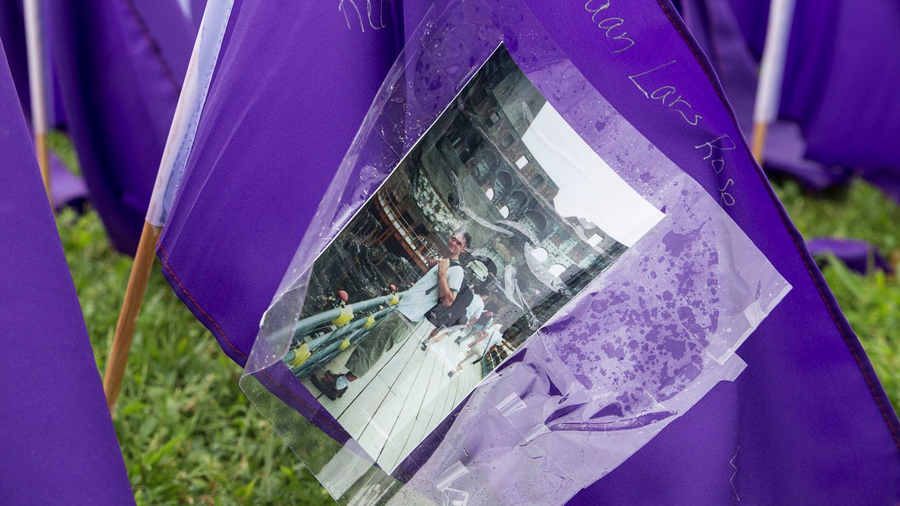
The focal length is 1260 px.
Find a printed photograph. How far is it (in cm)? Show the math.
Pixel: (458, 263)
Opposite edges: (334, 417), (571, 127)
Size in the image = sqrt((571 - 334)^2 + (417 - 127)^2) = 375 px
Real size: about 13.9 cm
Depth = focal length * real size / size in the image = 1260 * 13.9 / 375 = 46.7 cm
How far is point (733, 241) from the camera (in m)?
0.47
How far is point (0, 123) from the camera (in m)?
0.46
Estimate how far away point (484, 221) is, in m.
0.47
